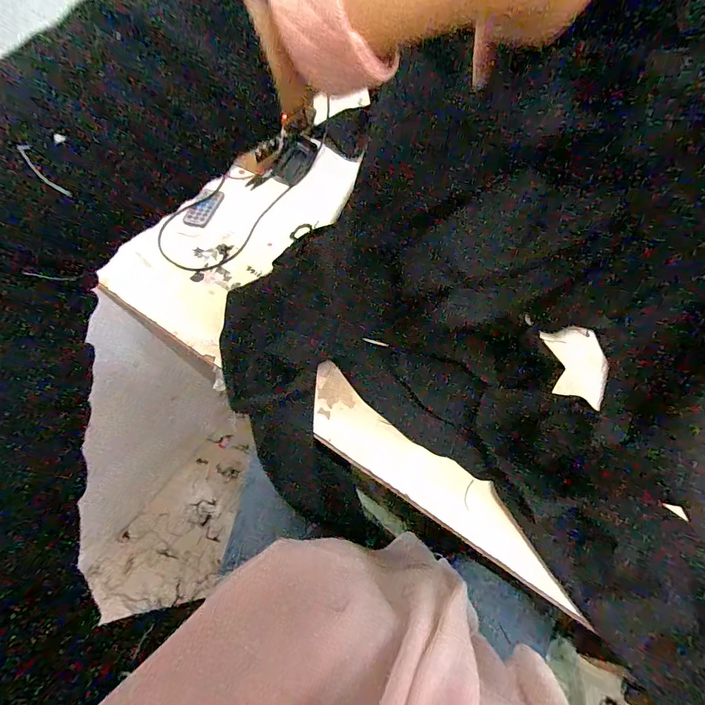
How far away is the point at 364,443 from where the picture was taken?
1.506ft

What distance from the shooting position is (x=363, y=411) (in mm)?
484

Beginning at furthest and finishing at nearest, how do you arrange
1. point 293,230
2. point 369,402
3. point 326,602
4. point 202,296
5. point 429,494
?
1. point 293,230
2. point 202,296
3. point 369,402
4. point 429,494
5. point 326,602

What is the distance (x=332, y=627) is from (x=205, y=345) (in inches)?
15.93

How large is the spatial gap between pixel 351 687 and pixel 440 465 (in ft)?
0.963

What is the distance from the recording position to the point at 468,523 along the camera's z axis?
1.371 feet

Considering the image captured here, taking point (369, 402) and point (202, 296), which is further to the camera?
point (202, 296)

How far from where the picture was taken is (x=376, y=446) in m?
0.457

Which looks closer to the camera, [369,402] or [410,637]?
[410,637]

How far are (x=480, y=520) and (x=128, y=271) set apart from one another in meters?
0.560

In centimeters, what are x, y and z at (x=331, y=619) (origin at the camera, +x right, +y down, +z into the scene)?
(-1.1, 13.4, 19.6)

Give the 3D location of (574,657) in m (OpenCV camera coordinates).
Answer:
(0.507, 0.696, 0.888)

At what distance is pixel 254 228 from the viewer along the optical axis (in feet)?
2.036

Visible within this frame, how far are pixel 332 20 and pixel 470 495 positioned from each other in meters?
0.434

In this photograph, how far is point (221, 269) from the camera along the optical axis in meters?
0.577

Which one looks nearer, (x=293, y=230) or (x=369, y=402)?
(x=369, y=402)

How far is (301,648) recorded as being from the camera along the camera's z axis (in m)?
0.175

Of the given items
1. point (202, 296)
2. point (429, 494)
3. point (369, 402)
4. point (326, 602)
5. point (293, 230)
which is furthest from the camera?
point (293, 230)

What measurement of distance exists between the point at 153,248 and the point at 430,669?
1.974 ft

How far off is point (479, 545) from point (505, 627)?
0.191 meters

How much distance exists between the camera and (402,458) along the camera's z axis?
45.2cm

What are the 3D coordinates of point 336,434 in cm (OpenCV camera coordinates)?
(-1.9, 9.7, 46.1)

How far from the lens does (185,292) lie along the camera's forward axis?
0.552 m
